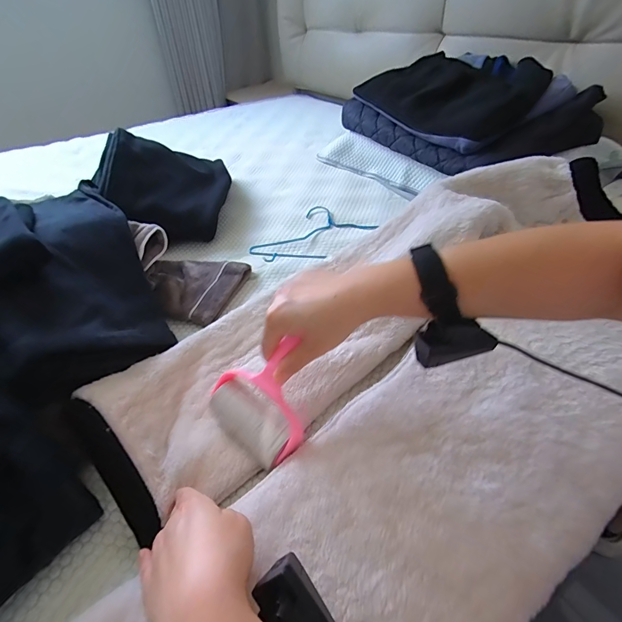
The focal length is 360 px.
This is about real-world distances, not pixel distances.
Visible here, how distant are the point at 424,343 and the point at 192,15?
2.423 meters

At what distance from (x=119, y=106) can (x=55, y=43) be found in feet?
1.204

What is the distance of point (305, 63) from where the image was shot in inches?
64.08

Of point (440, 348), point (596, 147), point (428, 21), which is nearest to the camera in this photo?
point (440, 348)

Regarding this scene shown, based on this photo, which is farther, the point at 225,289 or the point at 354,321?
the point at 225,289

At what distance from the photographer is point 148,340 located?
0.481 meters

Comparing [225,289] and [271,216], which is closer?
[225,289]

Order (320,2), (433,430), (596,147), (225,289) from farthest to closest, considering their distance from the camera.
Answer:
(320,2)
(596,147)
(225,289)
(433,430)

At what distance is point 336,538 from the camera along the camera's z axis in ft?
1.042

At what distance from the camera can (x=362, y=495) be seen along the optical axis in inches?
13.34

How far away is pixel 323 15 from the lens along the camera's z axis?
1590 mm

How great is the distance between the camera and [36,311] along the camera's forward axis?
412 mm

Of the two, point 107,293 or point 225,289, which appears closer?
point 107,293

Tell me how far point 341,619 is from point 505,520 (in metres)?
0.169

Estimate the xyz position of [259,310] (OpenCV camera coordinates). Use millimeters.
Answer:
(-78, -1, 550)

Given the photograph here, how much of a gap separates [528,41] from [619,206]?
1.644 ft

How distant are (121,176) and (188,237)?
188 millimetres

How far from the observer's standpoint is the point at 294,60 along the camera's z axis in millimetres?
1695

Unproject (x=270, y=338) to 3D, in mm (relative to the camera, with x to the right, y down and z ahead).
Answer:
(-40, 27, 351)

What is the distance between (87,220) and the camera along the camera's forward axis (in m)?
0.570

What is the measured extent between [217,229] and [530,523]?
75.8 cm

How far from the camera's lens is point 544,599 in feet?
1.019

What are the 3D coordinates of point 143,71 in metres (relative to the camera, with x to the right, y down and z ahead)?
(-0.894, -1.277, 1.930)
